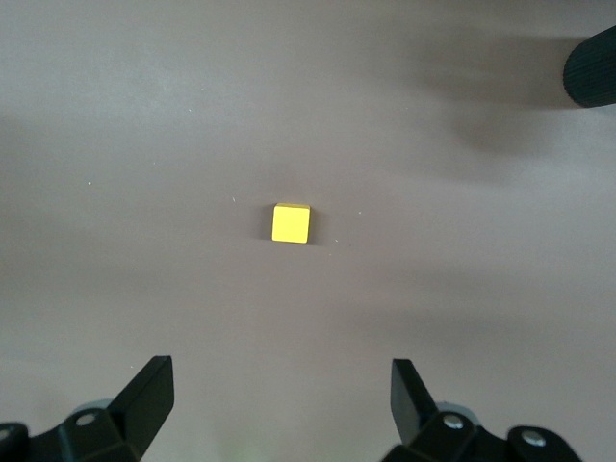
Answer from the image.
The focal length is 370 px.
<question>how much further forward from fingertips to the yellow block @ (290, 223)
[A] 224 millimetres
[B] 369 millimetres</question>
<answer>B</answer>
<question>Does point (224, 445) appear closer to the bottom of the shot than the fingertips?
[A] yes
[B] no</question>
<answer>A</answer>
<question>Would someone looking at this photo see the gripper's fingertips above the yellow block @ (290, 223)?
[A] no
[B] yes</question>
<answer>A</answer>
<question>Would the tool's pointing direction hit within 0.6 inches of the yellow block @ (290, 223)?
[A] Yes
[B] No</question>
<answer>B</answer>
